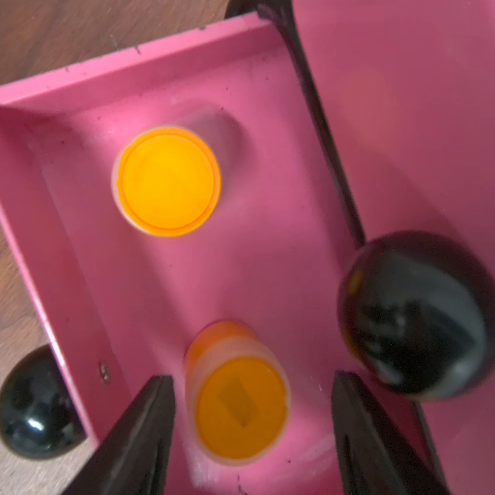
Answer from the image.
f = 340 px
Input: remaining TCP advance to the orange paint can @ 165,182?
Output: 1.4 in
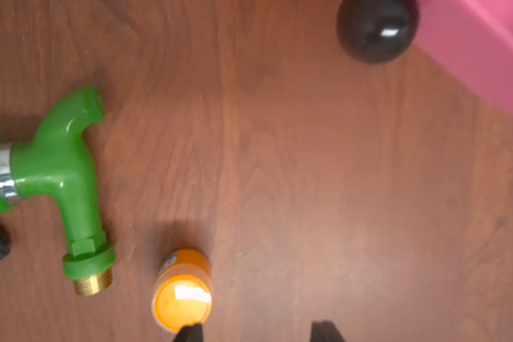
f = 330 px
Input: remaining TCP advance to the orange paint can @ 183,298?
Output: 2.6 in
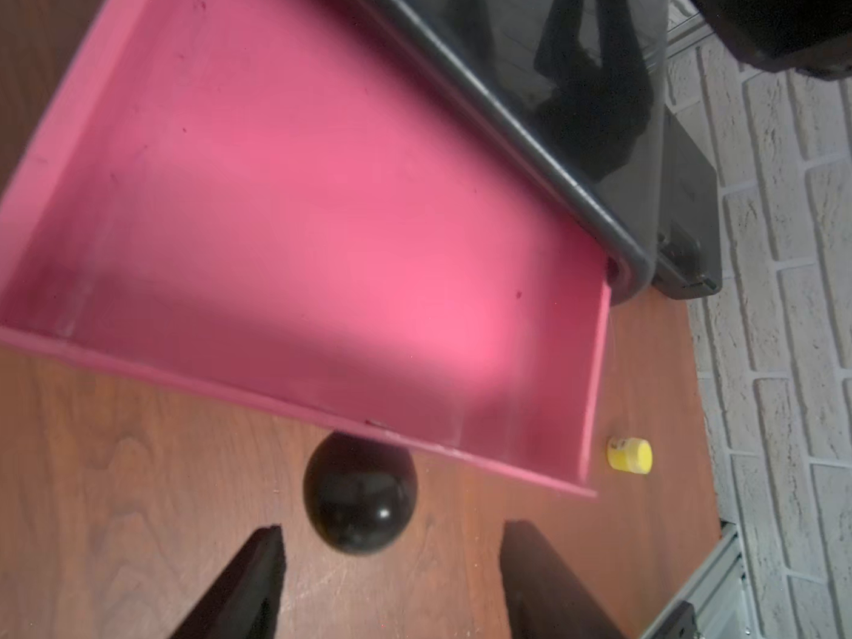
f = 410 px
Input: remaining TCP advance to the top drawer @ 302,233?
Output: 2.0 in
